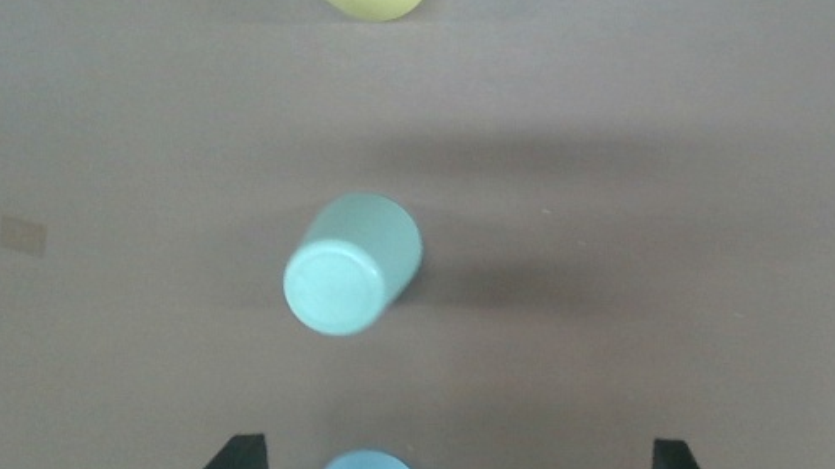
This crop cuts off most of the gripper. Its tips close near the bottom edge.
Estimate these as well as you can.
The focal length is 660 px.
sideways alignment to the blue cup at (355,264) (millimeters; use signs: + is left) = 71
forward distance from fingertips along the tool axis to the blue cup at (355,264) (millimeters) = 191
